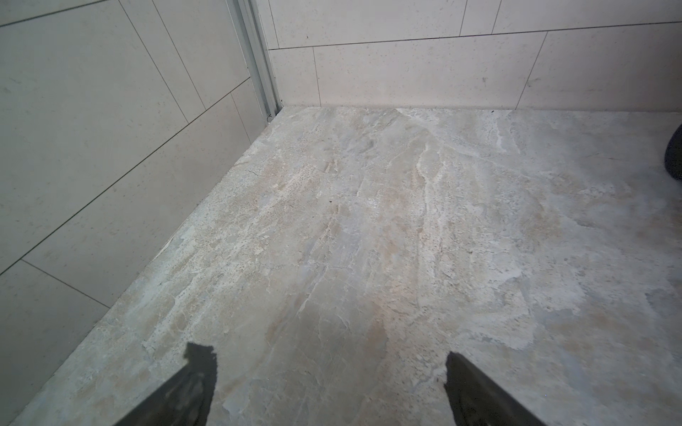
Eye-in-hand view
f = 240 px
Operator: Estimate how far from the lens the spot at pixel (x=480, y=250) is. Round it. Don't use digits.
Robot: nineteen centimetres
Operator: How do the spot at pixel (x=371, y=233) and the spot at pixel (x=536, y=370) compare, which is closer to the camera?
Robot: the spot at pixel (x=536, y=370)
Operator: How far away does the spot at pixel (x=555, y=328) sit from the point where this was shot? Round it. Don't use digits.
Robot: fifteen centimetres
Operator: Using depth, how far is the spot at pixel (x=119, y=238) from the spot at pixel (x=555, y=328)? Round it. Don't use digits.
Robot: thirty-eight centimetres
